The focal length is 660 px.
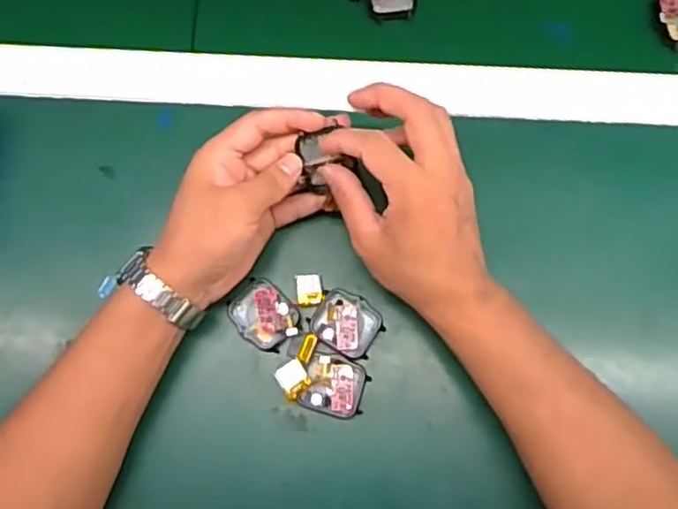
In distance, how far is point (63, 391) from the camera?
395 mm

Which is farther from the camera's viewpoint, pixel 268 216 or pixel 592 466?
pixel 268 216

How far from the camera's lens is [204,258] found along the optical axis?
403mm

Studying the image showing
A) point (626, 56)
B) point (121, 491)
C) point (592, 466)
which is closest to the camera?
point (592, 466)

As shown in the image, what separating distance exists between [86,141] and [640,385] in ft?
1.402

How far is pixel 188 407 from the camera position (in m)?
0.439

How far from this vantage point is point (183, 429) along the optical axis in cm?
43.7

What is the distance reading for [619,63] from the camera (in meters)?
0.507

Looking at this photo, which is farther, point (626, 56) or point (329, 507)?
point (626, 56)

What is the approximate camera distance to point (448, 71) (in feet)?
1.696

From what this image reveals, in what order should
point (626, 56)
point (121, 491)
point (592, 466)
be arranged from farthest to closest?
point (626, 56) > point (121, 491) > point (592, 466)

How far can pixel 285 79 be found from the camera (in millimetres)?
573

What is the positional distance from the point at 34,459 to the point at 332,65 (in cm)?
38.8

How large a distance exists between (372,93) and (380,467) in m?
0.241

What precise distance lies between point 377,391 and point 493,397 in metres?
0.083

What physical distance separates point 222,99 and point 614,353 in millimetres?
357

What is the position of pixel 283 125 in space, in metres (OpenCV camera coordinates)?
(-0.035, -0.082, 0.420)

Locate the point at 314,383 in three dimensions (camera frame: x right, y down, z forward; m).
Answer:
(-0.016, 0.085, 0.439)

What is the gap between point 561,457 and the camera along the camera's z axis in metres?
0.379

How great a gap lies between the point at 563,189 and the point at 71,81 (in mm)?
383

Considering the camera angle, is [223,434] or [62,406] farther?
[223,434]

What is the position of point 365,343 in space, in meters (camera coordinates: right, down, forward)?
(0.018, 0.060, 0.451)

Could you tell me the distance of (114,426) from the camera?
0.404 meters
